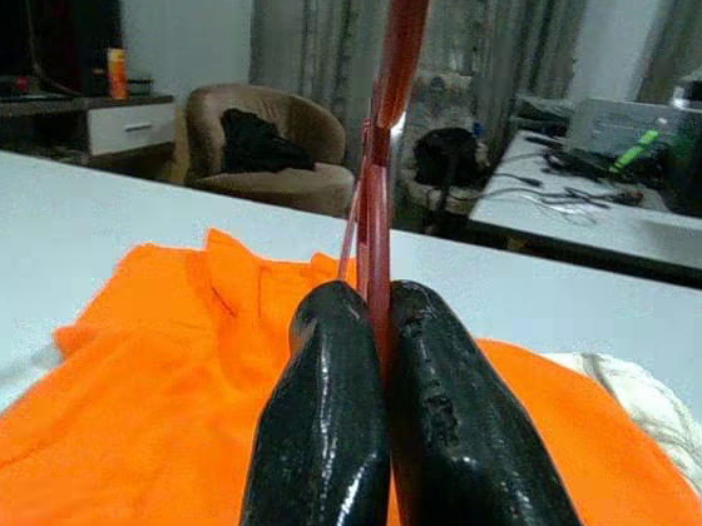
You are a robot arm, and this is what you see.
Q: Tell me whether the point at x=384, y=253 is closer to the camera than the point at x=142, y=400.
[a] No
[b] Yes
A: b
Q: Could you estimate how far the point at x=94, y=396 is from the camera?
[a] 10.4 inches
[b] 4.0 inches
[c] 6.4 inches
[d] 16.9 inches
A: a
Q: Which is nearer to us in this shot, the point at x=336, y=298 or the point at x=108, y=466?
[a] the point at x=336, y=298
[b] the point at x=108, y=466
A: a
